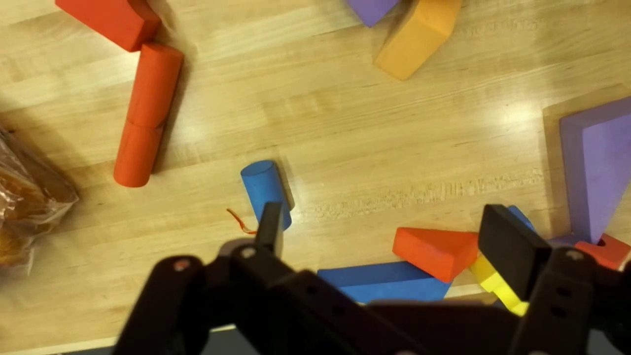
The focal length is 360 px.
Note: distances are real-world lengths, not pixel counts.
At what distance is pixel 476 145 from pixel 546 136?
0.07 m

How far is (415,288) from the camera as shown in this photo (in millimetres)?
435

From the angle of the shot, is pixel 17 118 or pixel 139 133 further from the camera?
pixel 17 118

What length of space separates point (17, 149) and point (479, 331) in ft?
1.63

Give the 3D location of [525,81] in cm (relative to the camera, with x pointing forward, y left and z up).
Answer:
(36.5, -21.1, 9.8)

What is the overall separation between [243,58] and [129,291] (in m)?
0.37

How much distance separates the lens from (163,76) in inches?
13.71

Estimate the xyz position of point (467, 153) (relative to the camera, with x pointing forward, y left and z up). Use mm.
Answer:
(400, -168, 28)

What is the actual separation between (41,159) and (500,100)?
518 millimetres

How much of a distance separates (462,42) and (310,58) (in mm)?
149

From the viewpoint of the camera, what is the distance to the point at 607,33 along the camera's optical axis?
34.3cm

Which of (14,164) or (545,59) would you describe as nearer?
(545,59)

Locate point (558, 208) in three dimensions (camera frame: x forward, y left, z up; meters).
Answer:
(0.422, -0.282, -0.036)

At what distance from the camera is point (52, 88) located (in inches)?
15.37

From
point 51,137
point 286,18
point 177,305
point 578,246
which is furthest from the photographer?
point 51,137

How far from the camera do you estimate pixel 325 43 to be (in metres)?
0.36

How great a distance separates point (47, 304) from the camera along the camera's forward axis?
53.1 cm

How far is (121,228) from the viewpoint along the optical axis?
0.47 meters

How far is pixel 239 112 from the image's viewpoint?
39.3 centimetres

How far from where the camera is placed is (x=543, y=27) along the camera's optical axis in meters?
0.34

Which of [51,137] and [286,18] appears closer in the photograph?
[286,18]

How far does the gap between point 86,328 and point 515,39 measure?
2.235 feet

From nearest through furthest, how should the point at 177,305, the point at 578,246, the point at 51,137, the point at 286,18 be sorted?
the point at 177,305 → the point at 286,18 → the point at 578,246 → the point at 51,137
